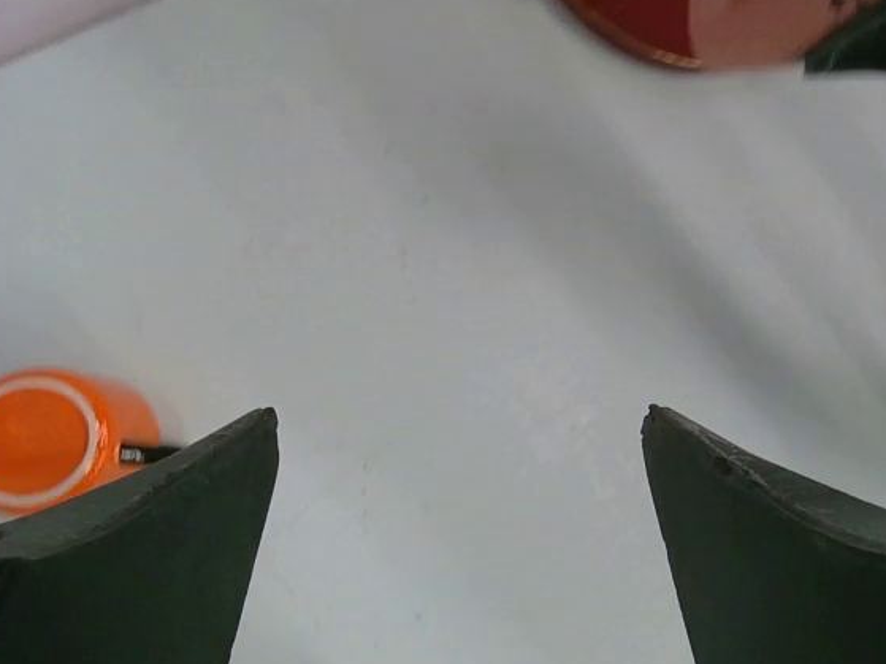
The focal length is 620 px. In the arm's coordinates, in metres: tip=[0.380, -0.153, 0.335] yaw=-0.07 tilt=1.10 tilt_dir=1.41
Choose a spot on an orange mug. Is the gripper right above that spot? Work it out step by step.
Orange mug: at (48, 435)
Spot straight below the gripper: (390, 464)
Error right in the image ≈ -0.196 m
Error up in the image ≈ 0.012 m
Image right, in the arm's axes = (cos(yaw), sin(yaw)) = (cos(-0.07), sin(-0.07)) = (0.998, -0.070)
Image up, in the arm's axes = (-sin(yaw), cos(yaw)) = (0.070, 0.998)
Move = error right * image right + error up * image up = -0.196 * (0.998, -0.070) + 0.012 * (0.070, 0.998) = (-0.195, 0.026) m
Target = tip + move = (0.380, -0.153) + (-0.195, 0.026) = (0.185, -0.127) m
Distance to move = sqrt((-0.195)^2 + 0.026^2) = 0.197 m
Lined up (within 0.02 m)? 0.197 >= 0.02, so no
